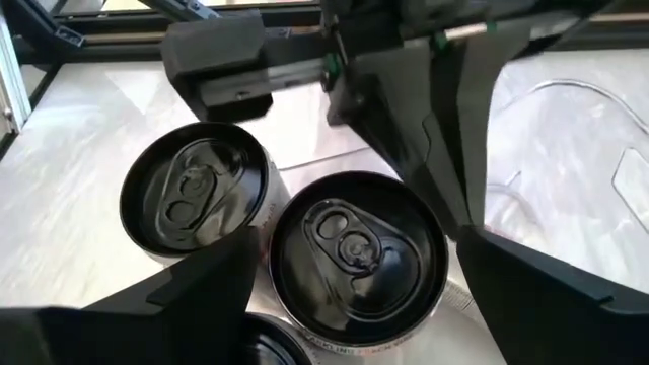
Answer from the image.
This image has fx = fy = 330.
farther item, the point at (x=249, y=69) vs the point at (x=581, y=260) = point at (x=581, y=260)
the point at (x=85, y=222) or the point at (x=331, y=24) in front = point at (x=331, y=24)
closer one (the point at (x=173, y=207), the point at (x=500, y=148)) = point at (x=173, y=207)
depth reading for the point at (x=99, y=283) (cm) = 27
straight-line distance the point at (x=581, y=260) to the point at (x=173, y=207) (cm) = 28
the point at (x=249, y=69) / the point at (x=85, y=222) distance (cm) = 27
